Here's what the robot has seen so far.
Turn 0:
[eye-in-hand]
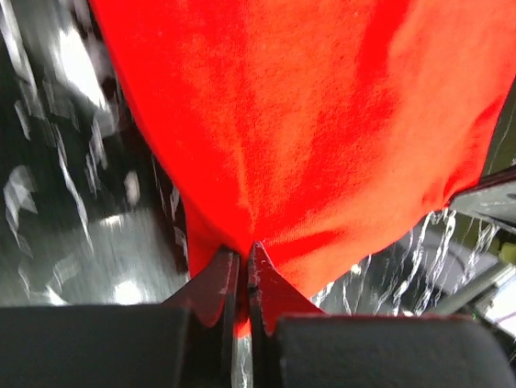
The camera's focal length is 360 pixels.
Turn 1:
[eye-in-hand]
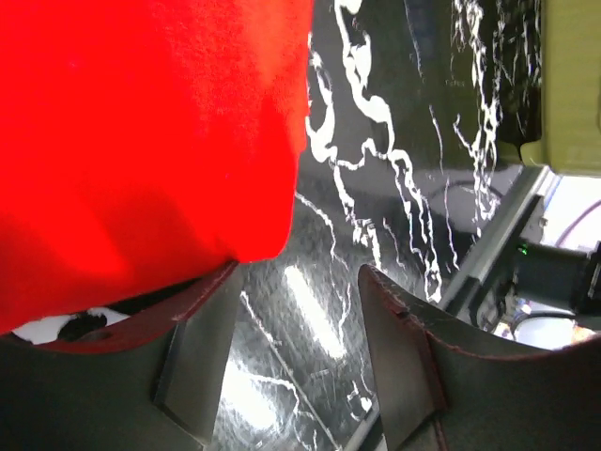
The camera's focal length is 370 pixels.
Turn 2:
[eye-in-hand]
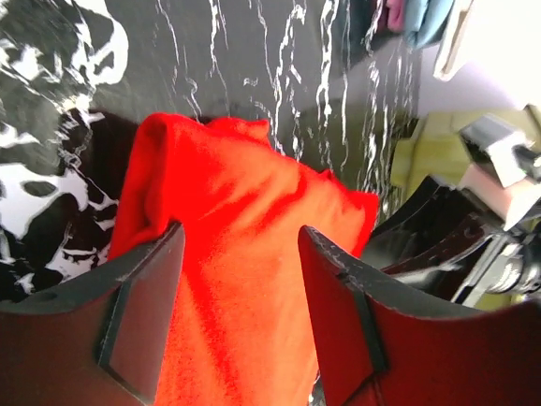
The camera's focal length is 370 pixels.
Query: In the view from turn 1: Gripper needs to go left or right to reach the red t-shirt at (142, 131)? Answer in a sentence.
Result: The lateral correction needed for the red t-shirt at (142, 131) is to the left.
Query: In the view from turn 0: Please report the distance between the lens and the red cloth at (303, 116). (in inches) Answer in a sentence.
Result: Looking through the camera, the red cloth at (303, 116) is about 6.3 in away.
